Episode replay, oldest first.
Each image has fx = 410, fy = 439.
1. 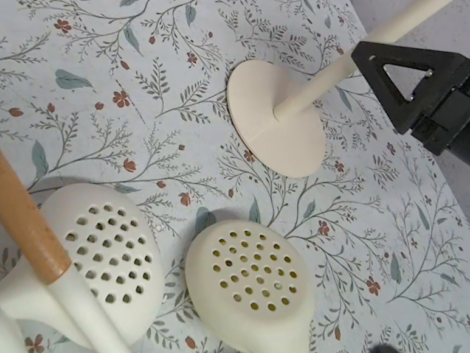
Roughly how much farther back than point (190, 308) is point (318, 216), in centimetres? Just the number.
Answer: 12.2
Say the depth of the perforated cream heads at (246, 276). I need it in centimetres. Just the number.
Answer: 31.0
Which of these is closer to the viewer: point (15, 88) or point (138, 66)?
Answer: point (15, 88)
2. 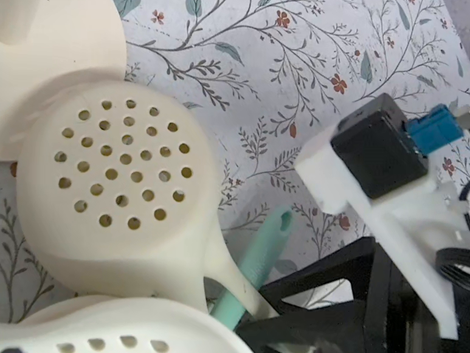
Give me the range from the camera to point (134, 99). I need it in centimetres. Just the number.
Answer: 20.1
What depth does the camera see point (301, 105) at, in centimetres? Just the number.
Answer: 33.7
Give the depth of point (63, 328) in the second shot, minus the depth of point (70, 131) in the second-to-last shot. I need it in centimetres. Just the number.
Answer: -14.5
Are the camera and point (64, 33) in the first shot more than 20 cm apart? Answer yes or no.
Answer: yes
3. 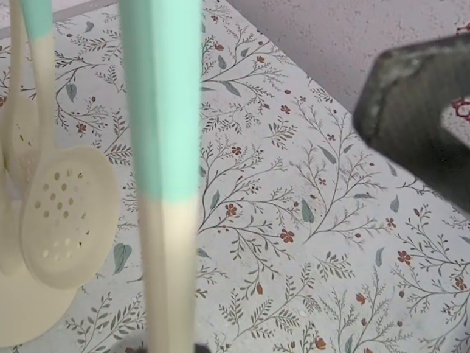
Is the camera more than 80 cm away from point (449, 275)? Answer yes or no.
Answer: no
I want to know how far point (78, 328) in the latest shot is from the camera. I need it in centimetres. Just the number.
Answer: 38.7
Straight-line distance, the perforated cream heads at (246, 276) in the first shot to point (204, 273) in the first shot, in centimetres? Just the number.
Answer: 3.1
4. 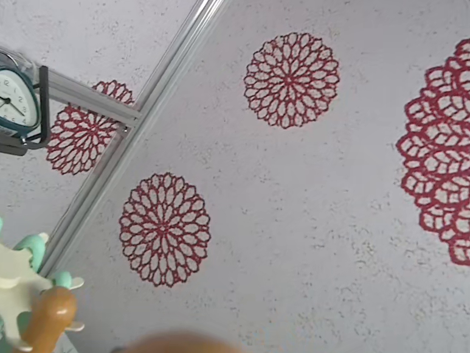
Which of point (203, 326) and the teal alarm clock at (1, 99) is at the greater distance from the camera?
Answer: point (203, 326)
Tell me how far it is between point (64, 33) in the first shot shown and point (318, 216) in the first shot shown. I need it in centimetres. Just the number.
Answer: 29.6
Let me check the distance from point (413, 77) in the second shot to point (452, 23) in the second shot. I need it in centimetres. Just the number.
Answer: 14.5
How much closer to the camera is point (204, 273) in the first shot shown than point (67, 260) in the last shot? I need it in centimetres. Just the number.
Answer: 57.7
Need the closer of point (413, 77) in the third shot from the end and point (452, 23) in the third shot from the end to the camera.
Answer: point (413, 77) in the third shot from the end
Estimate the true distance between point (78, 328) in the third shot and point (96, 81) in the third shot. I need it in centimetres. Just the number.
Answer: 30.9
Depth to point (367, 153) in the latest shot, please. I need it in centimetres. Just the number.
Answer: 69.0
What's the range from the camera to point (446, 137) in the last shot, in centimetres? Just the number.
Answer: 65.3
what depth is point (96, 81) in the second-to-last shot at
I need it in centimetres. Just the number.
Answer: 54.4
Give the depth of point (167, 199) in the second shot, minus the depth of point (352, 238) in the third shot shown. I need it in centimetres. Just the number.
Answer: -37.3
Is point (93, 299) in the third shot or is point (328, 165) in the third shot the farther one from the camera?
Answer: point (328, 165) in the third shot
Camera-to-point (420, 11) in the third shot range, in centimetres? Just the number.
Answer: 61.5
